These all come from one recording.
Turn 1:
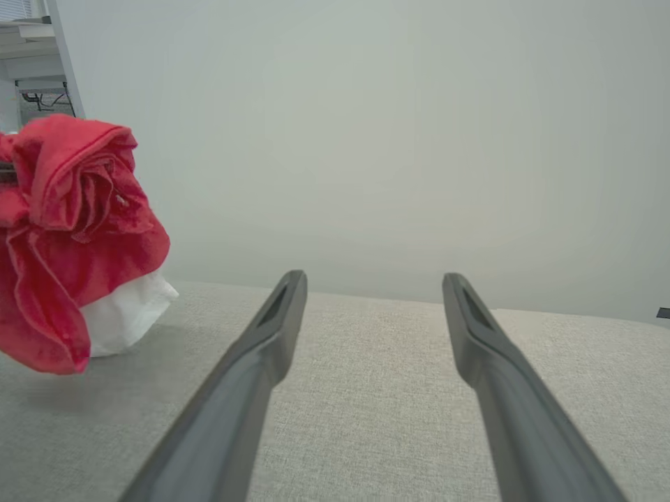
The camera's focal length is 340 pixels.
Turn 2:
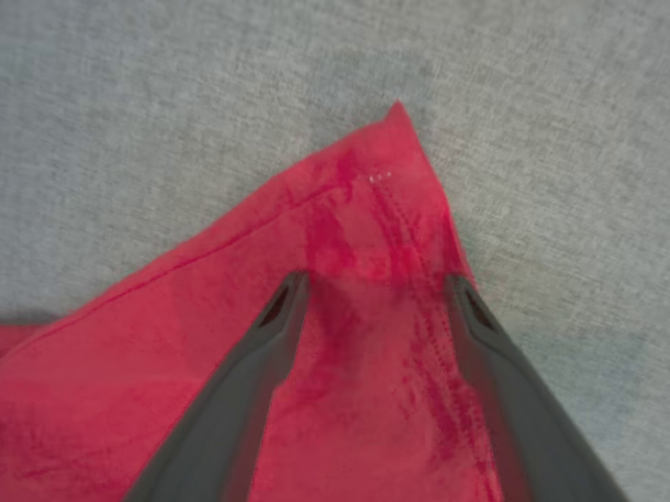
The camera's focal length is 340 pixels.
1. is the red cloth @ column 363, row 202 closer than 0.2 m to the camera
yes
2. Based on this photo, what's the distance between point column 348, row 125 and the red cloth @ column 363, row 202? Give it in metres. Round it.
0.02
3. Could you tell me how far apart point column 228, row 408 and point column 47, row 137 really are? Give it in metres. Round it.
0.10
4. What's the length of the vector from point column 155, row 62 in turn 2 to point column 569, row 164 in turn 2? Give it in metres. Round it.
0.12
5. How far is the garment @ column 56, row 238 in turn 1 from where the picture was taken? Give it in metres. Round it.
0.25
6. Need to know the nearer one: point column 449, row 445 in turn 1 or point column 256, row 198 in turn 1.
point column 449, row 445 in turn 1
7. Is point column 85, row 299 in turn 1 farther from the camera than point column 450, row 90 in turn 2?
yes
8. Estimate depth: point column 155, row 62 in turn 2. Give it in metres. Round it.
0.10
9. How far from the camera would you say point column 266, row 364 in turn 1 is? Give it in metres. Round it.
0.08
